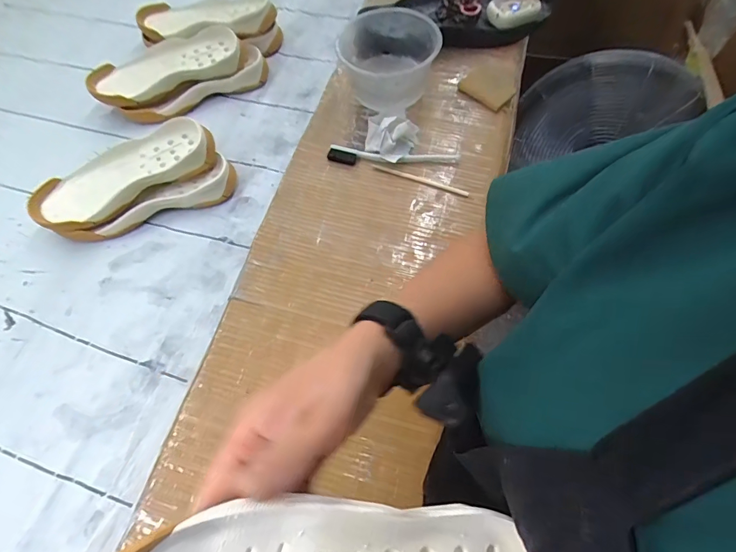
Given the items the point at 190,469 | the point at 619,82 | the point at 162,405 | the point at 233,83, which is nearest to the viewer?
the point at 190,469

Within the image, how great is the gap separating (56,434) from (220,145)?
0.410 metres

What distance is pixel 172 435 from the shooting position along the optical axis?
0.392 meters

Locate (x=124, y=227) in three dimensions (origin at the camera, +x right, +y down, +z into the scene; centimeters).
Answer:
(-31.7, -6.3, 53.1)

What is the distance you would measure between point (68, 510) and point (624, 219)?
0.525 m

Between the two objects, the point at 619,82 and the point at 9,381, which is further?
the point at 619,82

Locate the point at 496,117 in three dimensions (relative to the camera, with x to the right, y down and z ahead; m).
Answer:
(0.180, -0.222, 0.573)

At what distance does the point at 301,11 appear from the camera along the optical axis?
2.566 ft

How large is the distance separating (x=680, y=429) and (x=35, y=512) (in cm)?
53.4

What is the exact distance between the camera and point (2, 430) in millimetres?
434

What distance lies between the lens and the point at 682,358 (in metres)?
0.161

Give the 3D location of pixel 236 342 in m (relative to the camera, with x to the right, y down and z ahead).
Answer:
(-0.139, 0.070, 0.433)

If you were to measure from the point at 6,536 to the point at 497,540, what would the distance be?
459 mm

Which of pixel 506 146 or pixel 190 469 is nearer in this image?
pixel 190 469

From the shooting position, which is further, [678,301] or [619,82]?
[619,82]

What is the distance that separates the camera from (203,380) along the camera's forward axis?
413 millimetres

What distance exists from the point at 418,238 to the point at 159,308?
1.052 ft

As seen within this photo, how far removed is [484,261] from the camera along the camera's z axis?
13.05 inches

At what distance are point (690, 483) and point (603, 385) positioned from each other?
0.157 feet

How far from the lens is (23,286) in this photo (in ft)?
1.668

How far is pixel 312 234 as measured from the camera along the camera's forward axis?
19.53 inches

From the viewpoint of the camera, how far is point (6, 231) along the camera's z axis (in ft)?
1.785

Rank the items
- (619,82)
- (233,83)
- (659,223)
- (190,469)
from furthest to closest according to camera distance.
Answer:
(619,82), (233,83), (190,469), (659,223)
